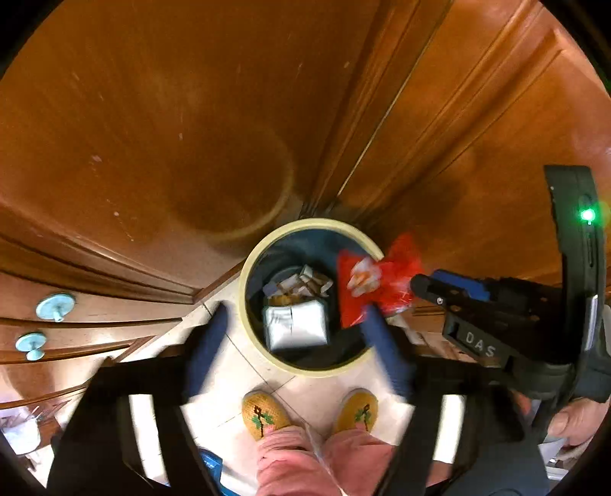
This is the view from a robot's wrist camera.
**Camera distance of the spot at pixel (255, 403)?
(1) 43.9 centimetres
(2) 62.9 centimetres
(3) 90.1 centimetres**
(1)

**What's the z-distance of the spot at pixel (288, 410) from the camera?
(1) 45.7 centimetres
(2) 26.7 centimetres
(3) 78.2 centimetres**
(1)

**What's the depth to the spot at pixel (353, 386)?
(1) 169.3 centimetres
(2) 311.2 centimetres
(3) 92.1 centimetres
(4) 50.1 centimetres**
(4)

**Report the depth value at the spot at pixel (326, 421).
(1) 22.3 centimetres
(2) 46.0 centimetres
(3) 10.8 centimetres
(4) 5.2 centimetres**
(2)

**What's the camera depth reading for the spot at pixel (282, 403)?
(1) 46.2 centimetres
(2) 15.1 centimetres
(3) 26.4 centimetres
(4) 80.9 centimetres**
(1)

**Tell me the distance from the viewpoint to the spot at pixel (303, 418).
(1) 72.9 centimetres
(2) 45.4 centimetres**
(2)

